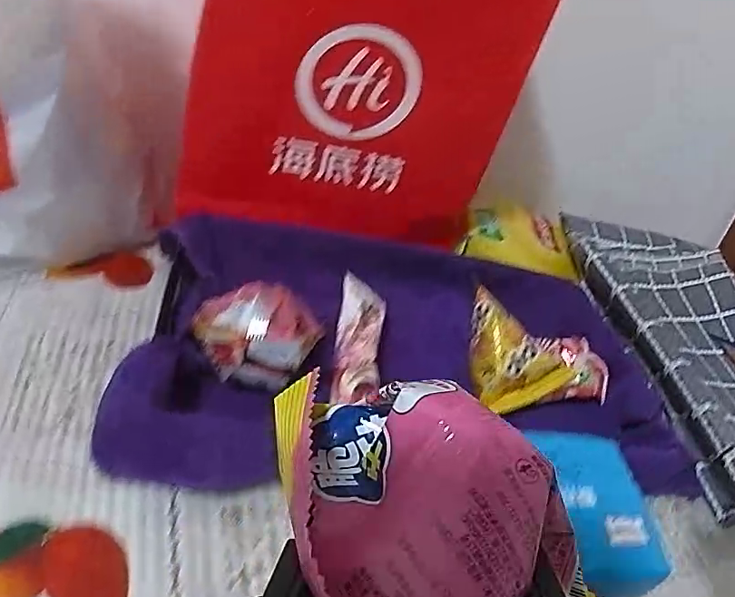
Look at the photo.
Point (635, 116) is how far from the camera (centimetres)? Roughly is fine. Answer: 55
Compare the depth of point (235, 58) and point (465, 528); which is closer to the camera? Answer: point (465, 528)
Pick the farther one: point (46, 546) or point (20, 248). Answer: point (20, 248)
How long would a straight line from point (235, 58) to point (46, 546) be (centimetres)? Roughly is fine. Answer: 31
